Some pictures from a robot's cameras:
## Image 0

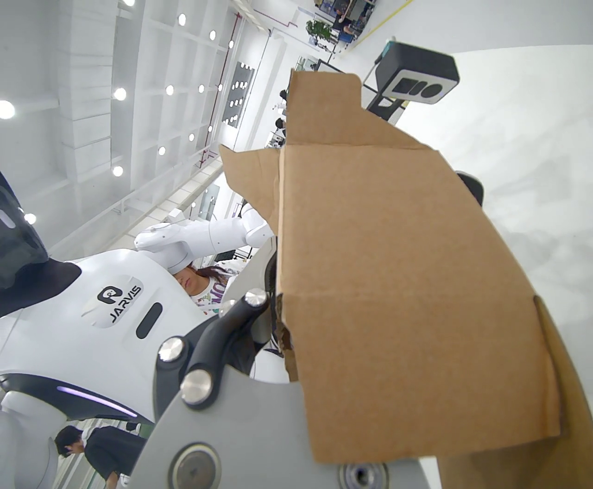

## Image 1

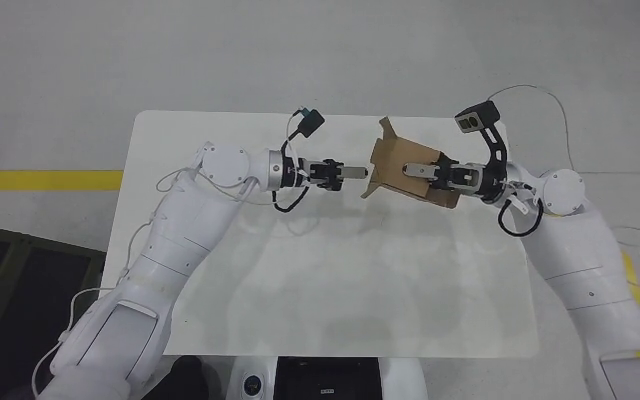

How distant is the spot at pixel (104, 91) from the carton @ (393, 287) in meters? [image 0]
5.58m.
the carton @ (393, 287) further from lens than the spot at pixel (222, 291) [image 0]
No.
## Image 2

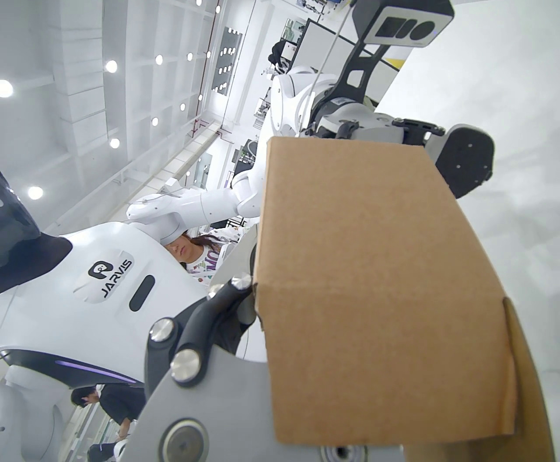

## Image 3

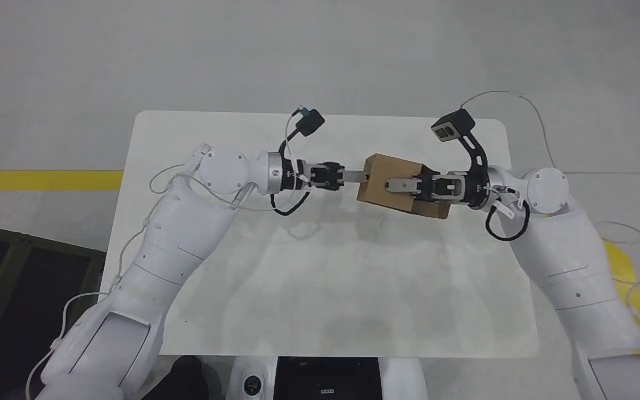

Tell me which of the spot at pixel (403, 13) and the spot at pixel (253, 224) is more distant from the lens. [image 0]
The spot at pixel (403, 13).
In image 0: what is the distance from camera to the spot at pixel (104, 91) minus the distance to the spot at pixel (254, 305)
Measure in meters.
3.61m.
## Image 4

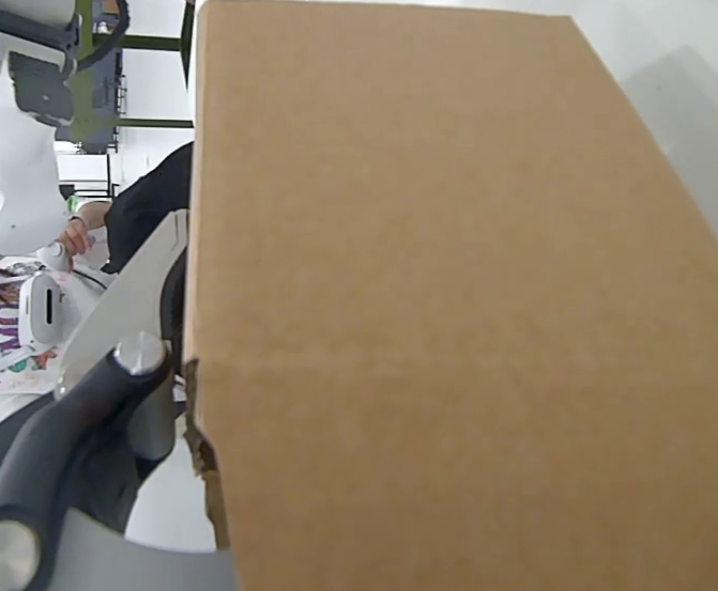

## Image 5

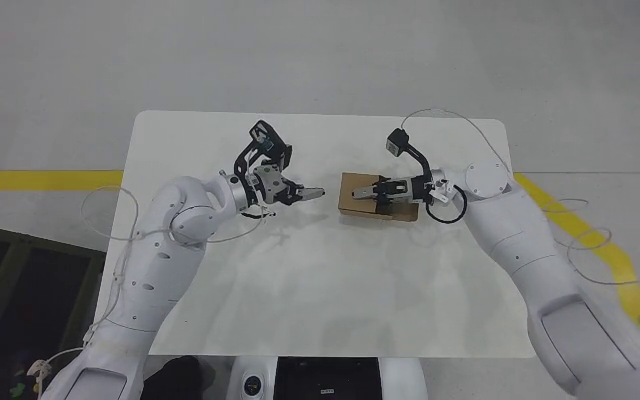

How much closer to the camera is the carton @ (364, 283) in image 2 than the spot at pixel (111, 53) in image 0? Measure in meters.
3.47m.
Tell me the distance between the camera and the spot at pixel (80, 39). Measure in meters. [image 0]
2.97m.
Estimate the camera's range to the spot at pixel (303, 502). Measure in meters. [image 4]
0.06m.
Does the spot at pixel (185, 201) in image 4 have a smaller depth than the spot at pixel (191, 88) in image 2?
Yes.
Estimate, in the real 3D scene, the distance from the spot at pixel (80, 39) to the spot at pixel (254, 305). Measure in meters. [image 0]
5.25m.
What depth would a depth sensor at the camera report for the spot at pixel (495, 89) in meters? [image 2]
0.26m.
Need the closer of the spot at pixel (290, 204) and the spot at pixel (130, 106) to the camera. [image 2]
The spot at pixel (290, 204).
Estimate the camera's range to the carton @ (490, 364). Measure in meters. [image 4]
0.07m.
